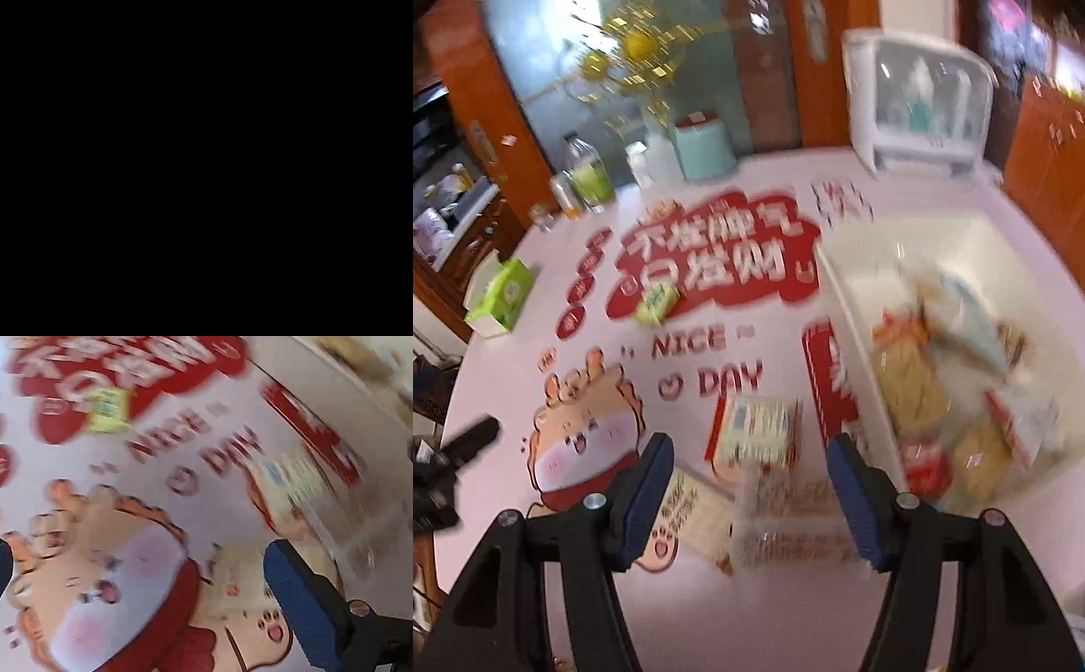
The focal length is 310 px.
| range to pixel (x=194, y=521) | 288mm |
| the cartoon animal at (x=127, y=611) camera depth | 248mm |
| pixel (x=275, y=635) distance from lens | 252mm |
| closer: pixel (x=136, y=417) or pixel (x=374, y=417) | Pixel (x=374, y=417) |
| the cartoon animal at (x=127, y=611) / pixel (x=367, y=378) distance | 419mm |
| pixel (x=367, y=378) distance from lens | 371mm |
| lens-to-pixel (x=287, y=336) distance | 299mm |
